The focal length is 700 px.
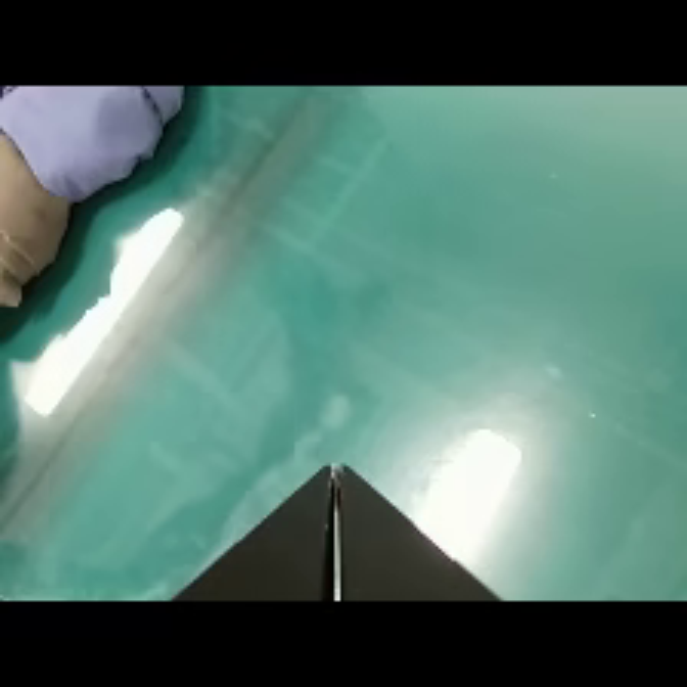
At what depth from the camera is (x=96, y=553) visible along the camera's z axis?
1.778ft

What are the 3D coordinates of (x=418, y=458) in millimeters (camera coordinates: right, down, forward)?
(78, 49, 452)

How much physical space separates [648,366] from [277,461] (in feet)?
0.80

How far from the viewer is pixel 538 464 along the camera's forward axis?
41.9cm

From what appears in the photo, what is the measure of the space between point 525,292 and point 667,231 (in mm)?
86

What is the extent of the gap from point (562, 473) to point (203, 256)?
32.7 cm

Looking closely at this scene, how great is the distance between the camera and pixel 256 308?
1.775 ft

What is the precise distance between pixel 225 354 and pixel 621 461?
28.6cm

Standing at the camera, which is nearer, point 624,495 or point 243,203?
point 624,495

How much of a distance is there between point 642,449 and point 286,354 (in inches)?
9.54

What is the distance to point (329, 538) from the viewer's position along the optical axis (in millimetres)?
142

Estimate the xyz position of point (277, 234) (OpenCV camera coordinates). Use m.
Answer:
(-0.016, -0.115, 0.551)

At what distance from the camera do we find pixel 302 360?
0.51 metres

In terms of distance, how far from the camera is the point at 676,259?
41.6 centimetres

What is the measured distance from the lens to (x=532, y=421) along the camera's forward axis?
16.84 inches

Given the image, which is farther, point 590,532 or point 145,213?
point 145,213

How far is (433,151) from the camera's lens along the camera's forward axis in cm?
51.0

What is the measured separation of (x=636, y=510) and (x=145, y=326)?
38.9 centimetres

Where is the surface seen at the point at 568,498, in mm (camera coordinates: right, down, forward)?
(155, 67, 402)

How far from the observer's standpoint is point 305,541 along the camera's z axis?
0.407 ft
